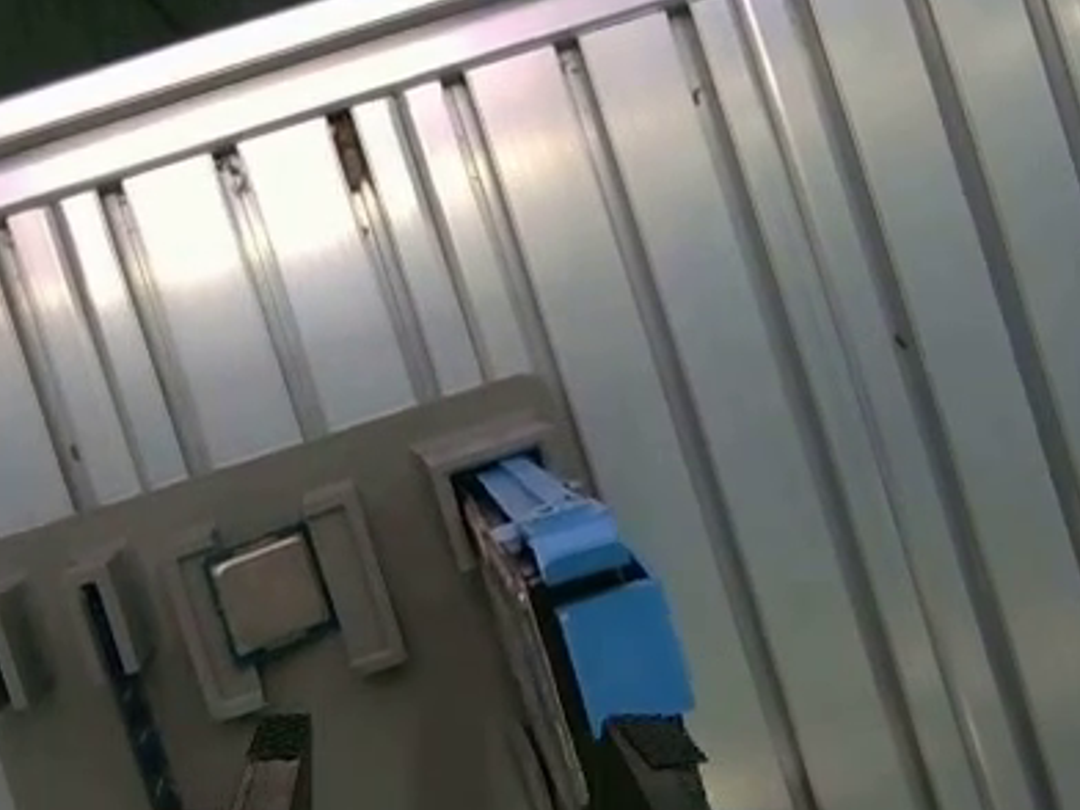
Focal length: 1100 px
### Measured horizontally, which is nearer the left border of the photo: the processor chip at [268, 596] or the blue strip at [599, 626]?
the processor chip

### Suppose the blue strip at [599, 626] is pushed on its right side, camera view. Does it slide toward the processor chip at [268, 596]?
yes

